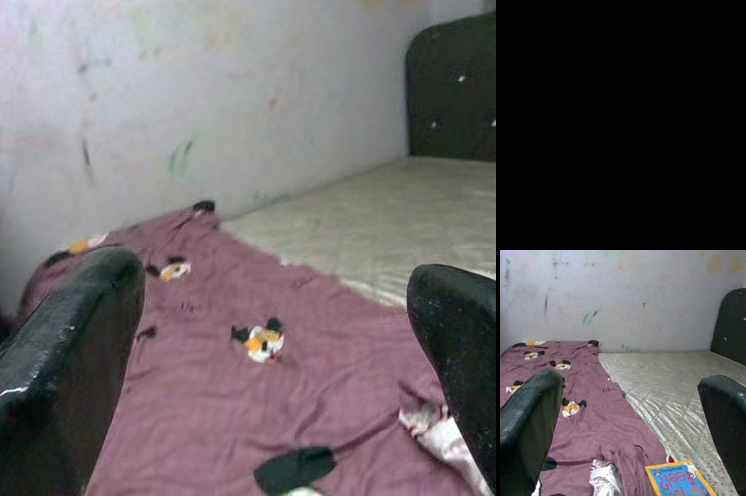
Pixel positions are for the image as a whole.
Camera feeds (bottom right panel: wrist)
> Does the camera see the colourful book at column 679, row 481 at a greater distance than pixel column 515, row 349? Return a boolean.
False
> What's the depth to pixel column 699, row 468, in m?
0.62 m
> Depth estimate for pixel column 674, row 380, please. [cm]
124 cm
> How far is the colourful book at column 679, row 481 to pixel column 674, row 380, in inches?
29 in
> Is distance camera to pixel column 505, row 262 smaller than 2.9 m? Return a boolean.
True
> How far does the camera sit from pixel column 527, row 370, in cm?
110 cm
